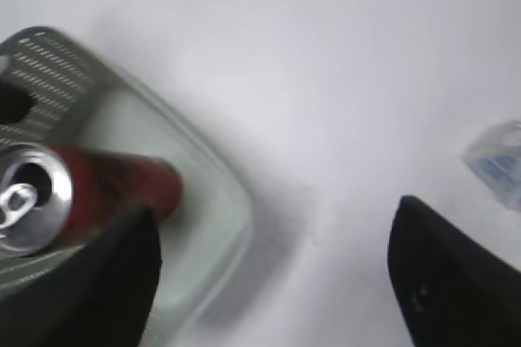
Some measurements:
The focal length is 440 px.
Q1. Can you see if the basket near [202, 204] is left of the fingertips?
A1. yes

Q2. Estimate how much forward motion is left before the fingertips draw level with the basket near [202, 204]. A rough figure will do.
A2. 0.24 metres forward.

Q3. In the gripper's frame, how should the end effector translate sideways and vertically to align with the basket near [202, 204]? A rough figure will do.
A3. 0.06 metres left, then 0.14 metres down.

